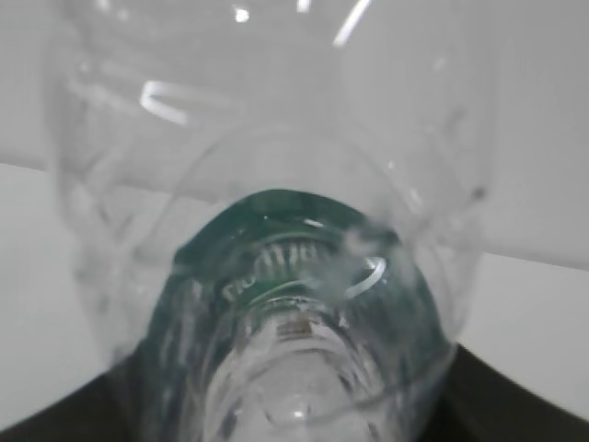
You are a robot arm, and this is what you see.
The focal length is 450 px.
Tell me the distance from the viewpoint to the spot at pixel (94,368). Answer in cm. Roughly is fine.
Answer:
36 centimeters, roughly.
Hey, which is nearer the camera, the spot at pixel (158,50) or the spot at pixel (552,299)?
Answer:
The spot at pixel (158,50), I think.
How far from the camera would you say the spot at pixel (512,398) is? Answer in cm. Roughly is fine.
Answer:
It's roughly 7 centimeters from the lens.
